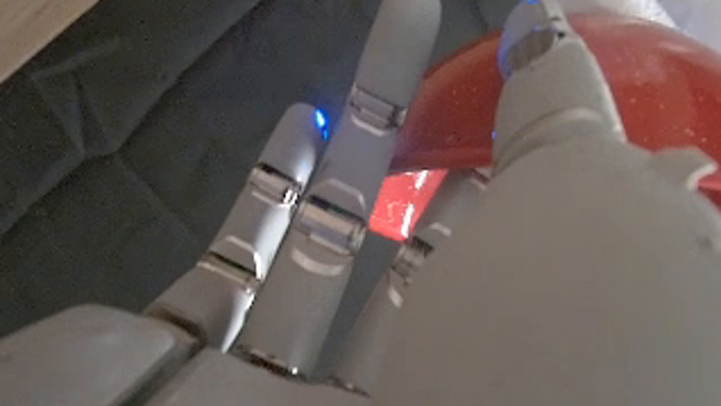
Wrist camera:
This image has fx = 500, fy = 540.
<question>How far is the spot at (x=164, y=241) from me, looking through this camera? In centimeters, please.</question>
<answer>58.6 centimeters.</answer>
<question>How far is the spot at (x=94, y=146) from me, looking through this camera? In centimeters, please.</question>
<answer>54.9 centimeters.</answer>
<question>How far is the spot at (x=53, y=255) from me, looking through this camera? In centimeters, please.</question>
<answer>57.6 centimeters.</answer>
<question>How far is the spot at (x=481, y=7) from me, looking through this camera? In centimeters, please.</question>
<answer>55.2 centimeters.</answer>
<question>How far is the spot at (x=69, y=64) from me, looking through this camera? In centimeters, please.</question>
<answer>52.6 centimeters.</answer>
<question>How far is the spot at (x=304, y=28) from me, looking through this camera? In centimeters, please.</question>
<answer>54.0 centimeters.</answer>
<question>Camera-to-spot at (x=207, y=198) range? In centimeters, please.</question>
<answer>57.8 centimeters.</answer>
